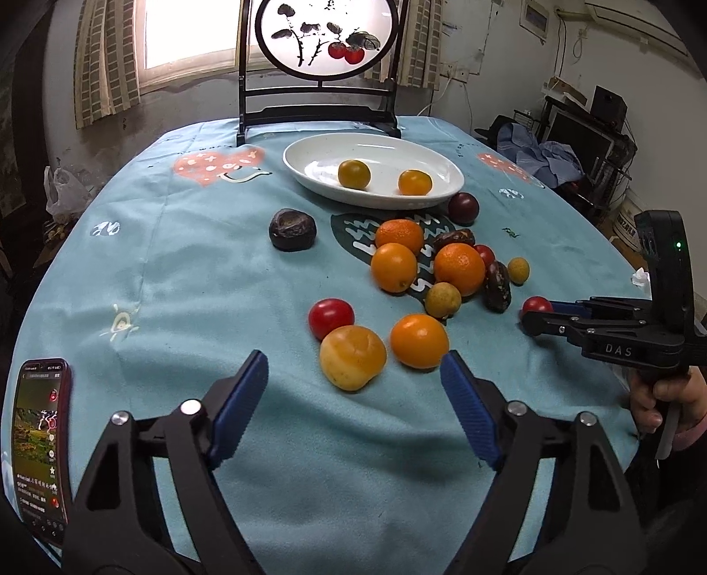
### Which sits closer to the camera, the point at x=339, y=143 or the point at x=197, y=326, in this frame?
the point at x=197, y=326

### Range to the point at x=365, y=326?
about 0.195 m

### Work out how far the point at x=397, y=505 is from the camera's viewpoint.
about 0.104 m

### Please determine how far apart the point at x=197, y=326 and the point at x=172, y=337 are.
about 0.022 m

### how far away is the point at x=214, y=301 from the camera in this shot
about 0.194 m

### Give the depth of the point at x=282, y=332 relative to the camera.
about 0.183 m

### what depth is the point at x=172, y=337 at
about 0.159 m

